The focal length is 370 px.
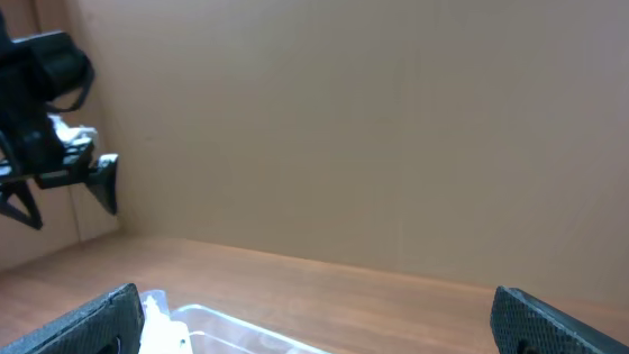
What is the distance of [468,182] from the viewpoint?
0.58 meters

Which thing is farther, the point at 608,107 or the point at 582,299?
the point at 582,299

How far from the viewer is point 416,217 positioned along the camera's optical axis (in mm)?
637

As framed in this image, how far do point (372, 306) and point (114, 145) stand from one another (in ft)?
2.59

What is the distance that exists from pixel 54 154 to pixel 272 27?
419 millimetres

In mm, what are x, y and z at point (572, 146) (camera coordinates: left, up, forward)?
(-368, 43, 502)

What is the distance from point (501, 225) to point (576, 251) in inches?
4.28

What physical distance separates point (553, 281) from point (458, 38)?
405 mm

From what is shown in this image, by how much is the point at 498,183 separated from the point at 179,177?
2.286 feet

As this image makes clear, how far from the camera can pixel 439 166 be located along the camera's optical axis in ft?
1.96

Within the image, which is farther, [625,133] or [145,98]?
[145,98]

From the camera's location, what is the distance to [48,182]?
429mm

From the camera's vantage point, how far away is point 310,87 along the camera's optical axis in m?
0.67

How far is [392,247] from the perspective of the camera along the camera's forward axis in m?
0.67

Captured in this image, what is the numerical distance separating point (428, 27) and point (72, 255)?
36.31 inches

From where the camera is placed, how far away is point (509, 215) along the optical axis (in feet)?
1.85

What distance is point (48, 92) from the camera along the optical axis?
41.6 cm

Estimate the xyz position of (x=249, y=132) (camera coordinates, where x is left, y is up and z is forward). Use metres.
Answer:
(0.133, 0.093, 0.759)

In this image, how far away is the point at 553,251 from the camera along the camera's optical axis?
548mm

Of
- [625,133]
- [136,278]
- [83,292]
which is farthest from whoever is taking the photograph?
[136,278]

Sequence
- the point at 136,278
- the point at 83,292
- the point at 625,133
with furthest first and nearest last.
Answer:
the point at 136,278, the point at 83,292, the point at 625,133

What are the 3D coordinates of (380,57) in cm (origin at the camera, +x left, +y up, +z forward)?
(-11.0, 19.8, 59.8)

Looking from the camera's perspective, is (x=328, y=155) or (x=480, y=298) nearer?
(x=480, y=298)
